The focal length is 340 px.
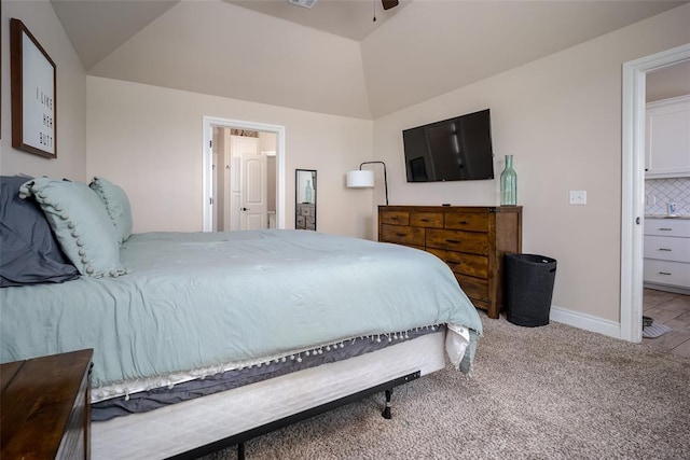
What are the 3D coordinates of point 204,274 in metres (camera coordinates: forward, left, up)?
(1.19, 0.50, -0.16)

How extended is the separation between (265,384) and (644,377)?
7.23 ft

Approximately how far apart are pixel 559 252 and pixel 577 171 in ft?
2.34

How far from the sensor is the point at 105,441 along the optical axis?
1.01 m

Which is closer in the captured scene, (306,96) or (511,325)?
(511,325)

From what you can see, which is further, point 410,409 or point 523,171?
point 523,171

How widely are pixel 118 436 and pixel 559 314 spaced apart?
326 cm

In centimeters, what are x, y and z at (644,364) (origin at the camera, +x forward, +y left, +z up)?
(214, -191, -86)

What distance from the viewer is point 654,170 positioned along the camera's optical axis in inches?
165

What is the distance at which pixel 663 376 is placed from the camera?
6.53 ft

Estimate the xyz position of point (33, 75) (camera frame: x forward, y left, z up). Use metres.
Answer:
(1.89, 1.75, 0.87)

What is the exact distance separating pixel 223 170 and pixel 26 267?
5535 millimetres

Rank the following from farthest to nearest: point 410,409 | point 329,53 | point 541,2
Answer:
point 329,53
point 541,2
point 410,409

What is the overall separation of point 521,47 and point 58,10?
3667mm

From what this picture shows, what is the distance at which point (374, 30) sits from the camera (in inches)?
144

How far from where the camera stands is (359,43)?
3961 mm

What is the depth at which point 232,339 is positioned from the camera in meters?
1.14

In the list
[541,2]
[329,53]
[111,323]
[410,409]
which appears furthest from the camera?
[329,53]

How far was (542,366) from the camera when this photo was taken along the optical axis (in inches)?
82.9

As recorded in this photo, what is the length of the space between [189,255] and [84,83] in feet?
9.88

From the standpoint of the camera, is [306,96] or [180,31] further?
[306,96]

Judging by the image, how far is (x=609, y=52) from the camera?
2609mm

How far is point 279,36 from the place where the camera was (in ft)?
11.7
